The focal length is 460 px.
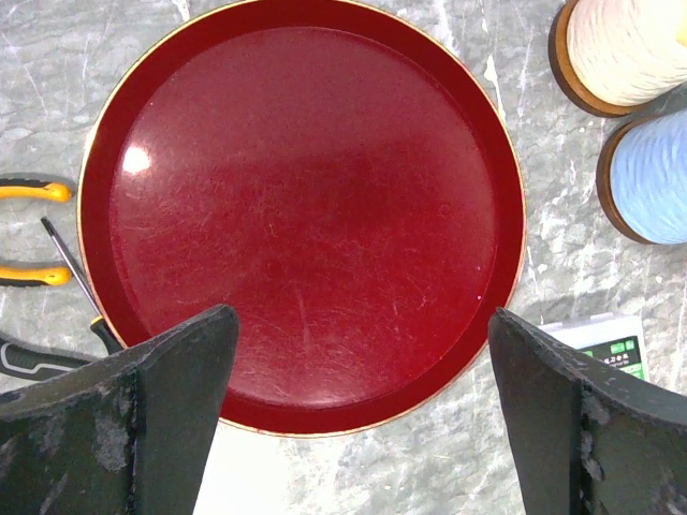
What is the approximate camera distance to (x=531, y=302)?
362 millimetres

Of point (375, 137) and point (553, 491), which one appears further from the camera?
point (375, 137)

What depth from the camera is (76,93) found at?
1.069 feet

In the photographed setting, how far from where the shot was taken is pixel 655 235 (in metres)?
0.343

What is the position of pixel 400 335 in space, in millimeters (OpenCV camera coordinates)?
(43, 58, 344)

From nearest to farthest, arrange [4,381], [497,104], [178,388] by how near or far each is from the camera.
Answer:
[178,388] → [4,381] → [497,104]

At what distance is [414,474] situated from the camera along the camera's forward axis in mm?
347

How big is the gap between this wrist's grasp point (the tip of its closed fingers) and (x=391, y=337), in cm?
20.0

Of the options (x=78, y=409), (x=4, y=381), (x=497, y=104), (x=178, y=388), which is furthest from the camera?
(x=497, y=104)

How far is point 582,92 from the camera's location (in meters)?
0.360

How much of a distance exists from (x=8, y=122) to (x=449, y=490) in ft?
1.329

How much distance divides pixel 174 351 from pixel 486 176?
11.89 inches

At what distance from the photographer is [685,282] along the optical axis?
1.248 ft

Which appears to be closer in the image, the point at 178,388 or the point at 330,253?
the point at 178,388

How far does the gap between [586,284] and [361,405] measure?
8.23 inches

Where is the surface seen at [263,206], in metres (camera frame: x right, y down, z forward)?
(-0.056, -0.036, 0.336)

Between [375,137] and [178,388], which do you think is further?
[375,137]

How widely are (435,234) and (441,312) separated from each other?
0.196 feet

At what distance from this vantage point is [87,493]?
7.7 centimetres

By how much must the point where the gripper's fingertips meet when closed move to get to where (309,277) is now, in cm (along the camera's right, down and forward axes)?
(-2.9, -0.4, 18.8)

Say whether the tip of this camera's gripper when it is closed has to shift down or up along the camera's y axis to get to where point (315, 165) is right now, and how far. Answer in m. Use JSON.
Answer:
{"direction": "up", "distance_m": 0.085}

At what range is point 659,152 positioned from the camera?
0.309 m

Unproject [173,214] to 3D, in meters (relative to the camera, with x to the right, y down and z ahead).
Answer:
(-0.116, -0.030, 0.328)

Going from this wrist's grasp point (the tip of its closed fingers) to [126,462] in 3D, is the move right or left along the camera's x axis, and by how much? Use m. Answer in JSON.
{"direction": "left", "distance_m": 0.046}

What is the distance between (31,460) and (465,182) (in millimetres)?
330

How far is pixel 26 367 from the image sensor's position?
0.307m

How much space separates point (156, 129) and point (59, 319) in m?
0.143
